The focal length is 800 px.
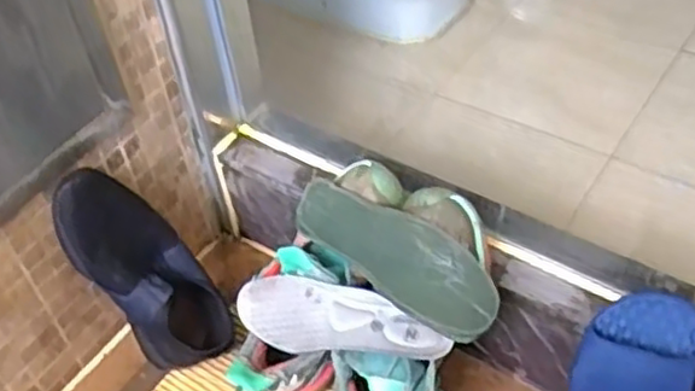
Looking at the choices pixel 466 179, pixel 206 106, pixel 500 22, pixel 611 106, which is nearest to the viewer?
pixel 206 106

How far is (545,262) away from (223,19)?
46.3cm

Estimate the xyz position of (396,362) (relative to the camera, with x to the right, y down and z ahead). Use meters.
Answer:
(0.048, 0.166, 0.796)

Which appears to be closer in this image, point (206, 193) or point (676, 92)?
point (206, 193)

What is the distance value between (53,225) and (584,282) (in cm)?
56.2

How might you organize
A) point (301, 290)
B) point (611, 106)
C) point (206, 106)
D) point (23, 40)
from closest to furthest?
point (23, 40) < point (301, 290) < point (206, 106) < point (611, 106)

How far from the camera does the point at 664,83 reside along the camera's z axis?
130.8 cm

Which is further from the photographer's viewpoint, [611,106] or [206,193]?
[611,106]

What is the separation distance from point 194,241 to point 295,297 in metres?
0.299

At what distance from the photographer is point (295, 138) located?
99.5 cm

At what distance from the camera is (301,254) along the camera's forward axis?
0.842 meters

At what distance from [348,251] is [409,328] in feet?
0.364

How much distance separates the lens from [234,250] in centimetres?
112.2

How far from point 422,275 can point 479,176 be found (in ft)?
1.238

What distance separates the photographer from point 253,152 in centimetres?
100.7

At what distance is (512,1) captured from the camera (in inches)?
58.67

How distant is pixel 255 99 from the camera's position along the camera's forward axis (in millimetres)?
1063

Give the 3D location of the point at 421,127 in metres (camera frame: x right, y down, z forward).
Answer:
(0.112, -0.103, 1.214)

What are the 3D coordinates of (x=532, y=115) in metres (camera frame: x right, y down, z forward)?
(0.293, -0.127, 1.270)

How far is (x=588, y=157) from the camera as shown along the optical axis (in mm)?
1181

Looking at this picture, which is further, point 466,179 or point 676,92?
point 676,92

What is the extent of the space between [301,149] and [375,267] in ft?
0.792

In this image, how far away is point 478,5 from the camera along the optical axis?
149.1 cm
